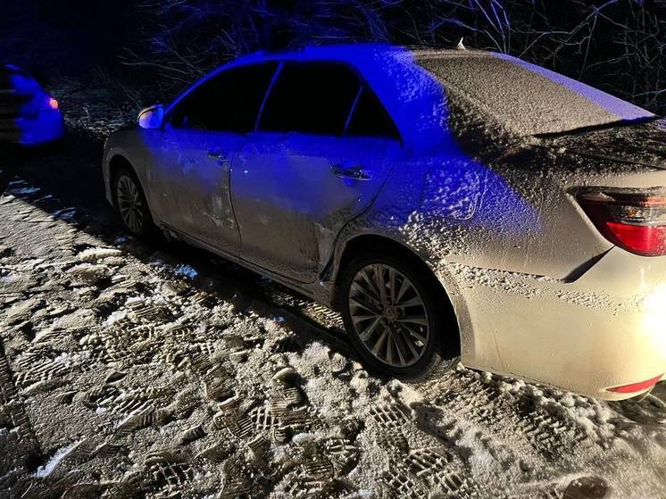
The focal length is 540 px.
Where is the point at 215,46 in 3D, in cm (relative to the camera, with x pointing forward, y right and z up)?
(1121, -243, 419)

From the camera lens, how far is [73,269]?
4199 mm

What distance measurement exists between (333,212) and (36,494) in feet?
5.90

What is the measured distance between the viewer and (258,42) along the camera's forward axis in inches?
436

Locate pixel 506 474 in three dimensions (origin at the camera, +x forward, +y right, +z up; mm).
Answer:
(2295, 735, -953)

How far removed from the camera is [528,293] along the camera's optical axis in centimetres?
220

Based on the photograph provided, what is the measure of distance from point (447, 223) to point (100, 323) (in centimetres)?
233

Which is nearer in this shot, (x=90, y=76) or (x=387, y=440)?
(x=387, y=440)

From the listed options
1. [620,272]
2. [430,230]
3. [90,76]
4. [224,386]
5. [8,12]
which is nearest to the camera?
[620,272]

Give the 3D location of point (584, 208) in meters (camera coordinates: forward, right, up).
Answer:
(2.04, 0.94, 0.15)

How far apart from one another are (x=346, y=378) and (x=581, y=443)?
1163 mm

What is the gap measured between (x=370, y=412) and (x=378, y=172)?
1.17 meters

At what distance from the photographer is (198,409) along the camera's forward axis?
2.68 m

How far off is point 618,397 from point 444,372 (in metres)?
0.78

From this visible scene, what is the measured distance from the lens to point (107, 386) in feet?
9.36

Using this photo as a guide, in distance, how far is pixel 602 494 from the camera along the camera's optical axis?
2.18 metres

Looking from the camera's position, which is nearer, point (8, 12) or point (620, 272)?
point (620, 272)

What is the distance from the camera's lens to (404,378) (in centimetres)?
280

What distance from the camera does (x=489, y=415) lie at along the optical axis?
8.68 feet

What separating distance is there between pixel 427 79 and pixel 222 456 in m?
2.05

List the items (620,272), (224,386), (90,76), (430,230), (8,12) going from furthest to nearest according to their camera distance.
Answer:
(8,12), (90,76), (224,386), (430,230), (620,272)

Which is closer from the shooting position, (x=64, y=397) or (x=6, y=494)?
(x=6, y=494)

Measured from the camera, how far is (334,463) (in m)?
2.36
